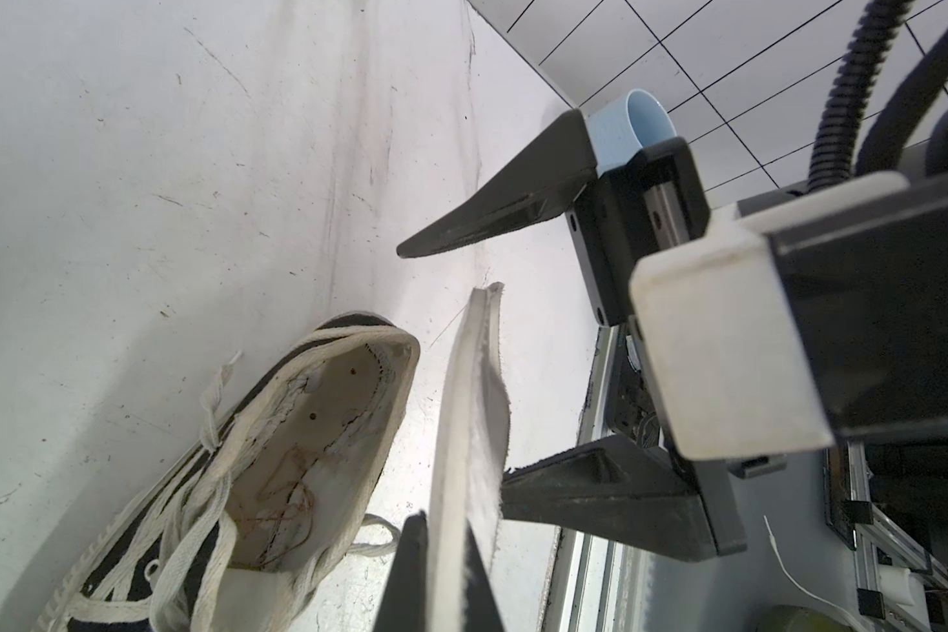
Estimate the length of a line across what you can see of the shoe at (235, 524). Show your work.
True span: about 8.7 cm
Endpoints: (170, 469), (315, 591)
Span in the image = sqrt((315 - 170)^2 + (591 - 469)^2) = 189 px
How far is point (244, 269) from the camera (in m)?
0.285
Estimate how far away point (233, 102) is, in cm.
31.0
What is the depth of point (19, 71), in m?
0.247
